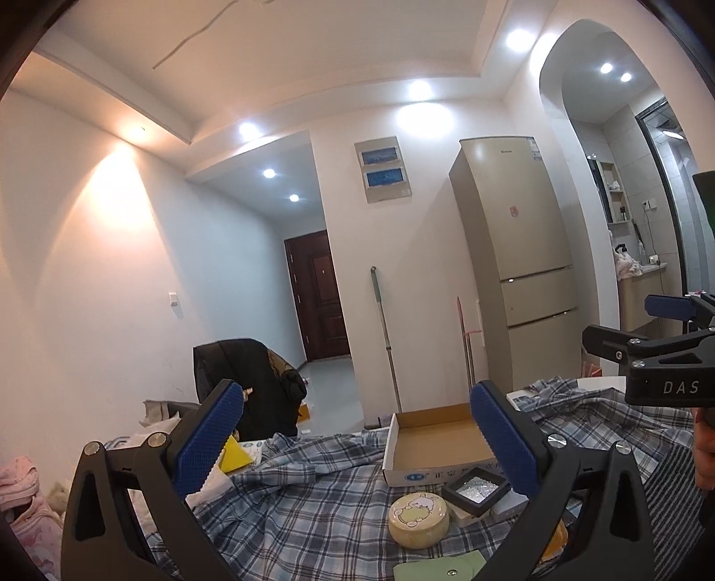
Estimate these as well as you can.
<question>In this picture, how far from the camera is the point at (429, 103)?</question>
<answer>Approximately 5.8ft</answer>
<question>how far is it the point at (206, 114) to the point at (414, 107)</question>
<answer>Approximately 5.5ft</answer>
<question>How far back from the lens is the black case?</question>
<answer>Approximately 0.9ft</answer>
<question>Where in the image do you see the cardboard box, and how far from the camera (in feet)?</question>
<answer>(440, 439), 1.5ft</answer>
